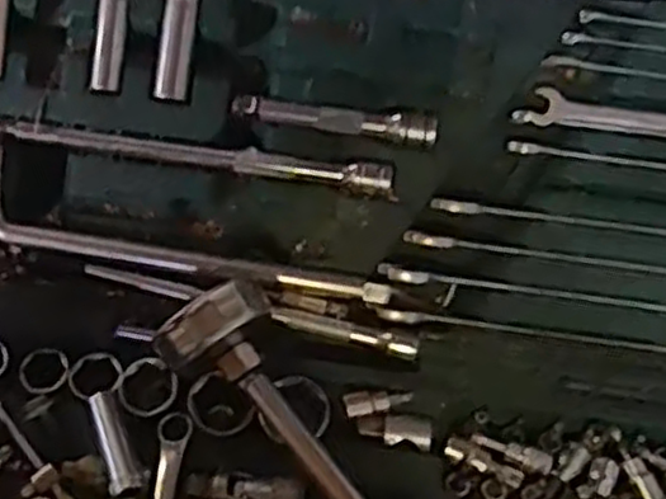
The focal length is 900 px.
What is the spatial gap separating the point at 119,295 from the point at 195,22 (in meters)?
0.175

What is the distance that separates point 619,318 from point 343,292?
0.571ft

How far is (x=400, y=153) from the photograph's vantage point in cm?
55.6

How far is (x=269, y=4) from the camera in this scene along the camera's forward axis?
548 mm

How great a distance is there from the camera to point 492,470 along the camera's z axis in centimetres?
53.0

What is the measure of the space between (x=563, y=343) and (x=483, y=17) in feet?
0.673

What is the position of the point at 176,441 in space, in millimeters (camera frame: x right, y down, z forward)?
(-88, 108, 506)

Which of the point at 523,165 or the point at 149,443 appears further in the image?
the point at 523,165

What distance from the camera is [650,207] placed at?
569 mm

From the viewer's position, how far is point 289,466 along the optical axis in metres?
0.508

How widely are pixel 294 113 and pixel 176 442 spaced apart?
206mm

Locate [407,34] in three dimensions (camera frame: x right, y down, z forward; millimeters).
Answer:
(45, -130, 547)

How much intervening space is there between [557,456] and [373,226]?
0.174m

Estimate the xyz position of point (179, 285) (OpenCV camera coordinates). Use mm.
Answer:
(-95, 22, 555)

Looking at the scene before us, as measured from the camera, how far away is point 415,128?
1.777 ft

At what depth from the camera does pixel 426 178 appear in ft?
1.836

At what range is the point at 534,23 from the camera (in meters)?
0.551

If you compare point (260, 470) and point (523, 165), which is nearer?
point (260, 470)

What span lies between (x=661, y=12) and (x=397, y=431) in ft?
0.968

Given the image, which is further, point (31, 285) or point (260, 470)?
point (31, 285)

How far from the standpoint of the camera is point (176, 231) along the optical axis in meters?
0.573
